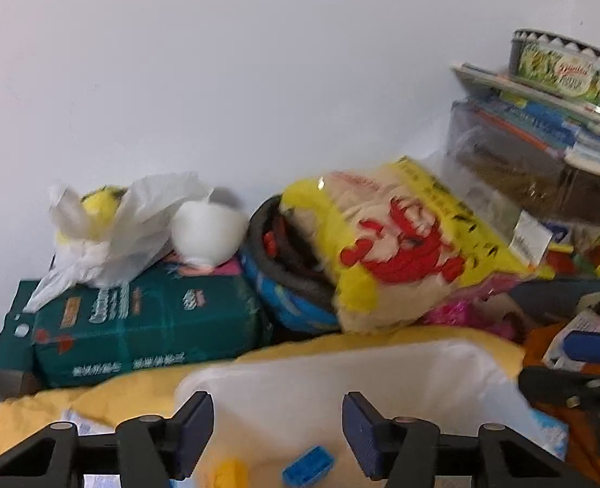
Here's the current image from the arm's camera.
> Tell me how far into the scene the yellow brick seen at <226, 482> sits, measured from the camera. Tell me briefly.
Somewhere near 0.296 meters.
> I want to know how far the surface at <284, 268> is from the camera. Tell me briefly.
Roughly 0.451 meters.
> Depth of the blue brick seen at <308, 467> from the viewer? Tell me briefly.
Roughly 0.323 meters from the viewpoint.
> depth of the white plastic bin seen at <331, 363>
Tell me briefly.
It's 0.292 meters away.
> the camera and the surface at <360, 359> more than 0.2 meters apart? (Y/N)
Y
